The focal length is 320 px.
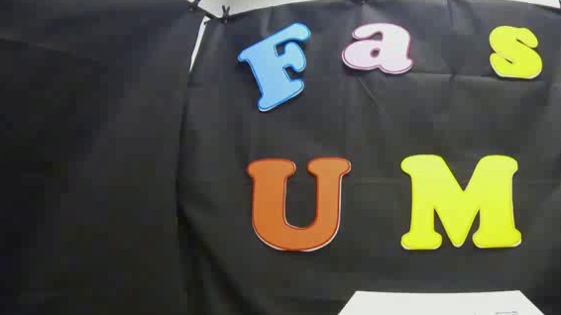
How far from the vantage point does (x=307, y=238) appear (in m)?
0.832

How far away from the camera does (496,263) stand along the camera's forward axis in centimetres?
63.0

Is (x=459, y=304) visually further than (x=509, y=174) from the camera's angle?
No

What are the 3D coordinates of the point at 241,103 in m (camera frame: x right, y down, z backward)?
(-0.134, -0.198, -1.020)

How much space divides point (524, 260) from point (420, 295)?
32.9cm

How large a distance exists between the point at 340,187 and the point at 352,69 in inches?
16.40

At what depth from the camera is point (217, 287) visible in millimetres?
894

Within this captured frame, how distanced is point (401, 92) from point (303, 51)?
1.207 feet

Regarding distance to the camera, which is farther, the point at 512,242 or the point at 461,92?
the point at 461,92

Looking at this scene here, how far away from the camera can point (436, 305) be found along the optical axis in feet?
1.637

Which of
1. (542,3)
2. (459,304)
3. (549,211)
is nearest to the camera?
(459,304)

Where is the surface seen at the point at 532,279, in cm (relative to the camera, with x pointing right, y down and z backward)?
(63.4, 35.3, -56.4)

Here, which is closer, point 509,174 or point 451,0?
point 509,174

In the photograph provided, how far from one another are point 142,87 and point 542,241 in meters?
1.255

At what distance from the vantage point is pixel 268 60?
1040mm

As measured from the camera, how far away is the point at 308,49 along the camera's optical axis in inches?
39.54

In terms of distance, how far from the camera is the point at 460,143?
2.490 ft

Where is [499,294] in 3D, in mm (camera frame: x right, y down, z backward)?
(453, 333, -496)

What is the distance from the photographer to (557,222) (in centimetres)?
57.3

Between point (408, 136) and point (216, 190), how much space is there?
0.586m

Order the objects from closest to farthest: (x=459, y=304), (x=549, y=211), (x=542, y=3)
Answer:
1. (x=459, y=304)
2. (x=549, y=211)
3. (x=542, y=3)

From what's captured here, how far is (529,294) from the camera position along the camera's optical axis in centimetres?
55.6

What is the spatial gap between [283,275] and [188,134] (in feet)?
1.917
